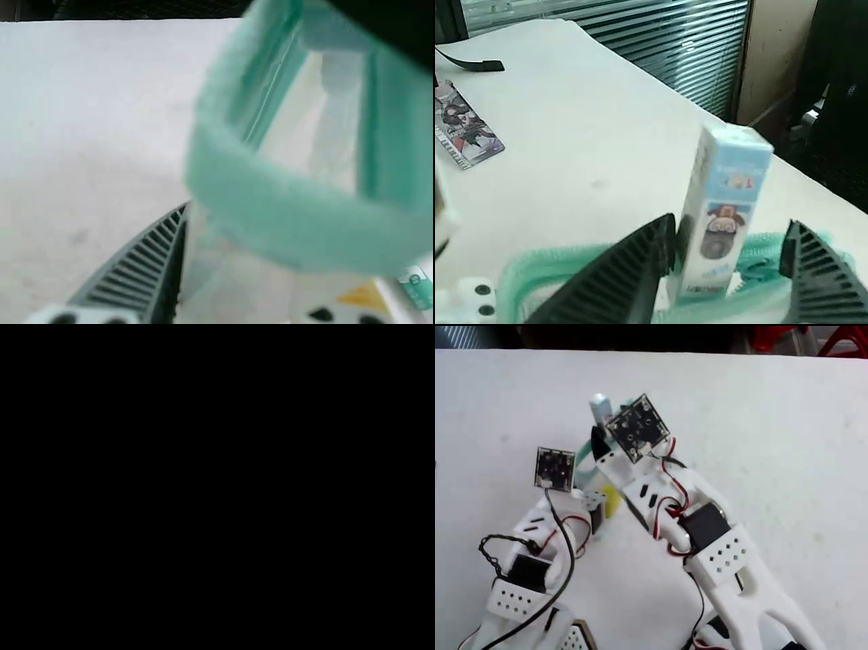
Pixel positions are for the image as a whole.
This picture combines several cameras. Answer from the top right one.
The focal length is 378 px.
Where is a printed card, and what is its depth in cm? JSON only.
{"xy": [458, 126], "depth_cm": 41.4}
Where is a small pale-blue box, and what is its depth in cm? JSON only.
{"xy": [727, 184], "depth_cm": 11.9}
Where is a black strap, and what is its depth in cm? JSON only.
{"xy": [468, 64], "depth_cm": 50.2}
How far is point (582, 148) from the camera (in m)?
0.441
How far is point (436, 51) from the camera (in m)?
0.527
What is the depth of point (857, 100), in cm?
63.6
